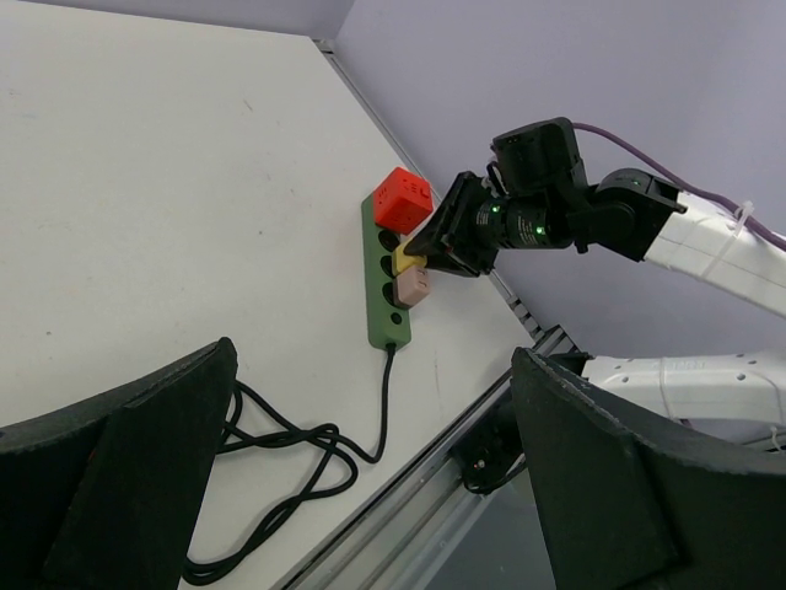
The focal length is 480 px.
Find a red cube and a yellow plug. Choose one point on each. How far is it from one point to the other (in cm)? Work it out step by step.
Red cube: pixel (402, 197), depth ≈ 62.7 cm
Yellow plug: pixel (402, 261), depth ≈ 61.1 cm
Difference across the image ≈ 8.4 cm
Depth difference = 62.7 − 61.1 = 1.6 cm
Distance = √(difference across the image² + depth difference²) = √(8.4² + 1.6²) = 8.6 cm
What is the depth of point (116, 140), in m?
0.536
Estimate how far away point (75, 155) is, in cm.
49.9
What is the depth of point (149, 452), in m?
0.097
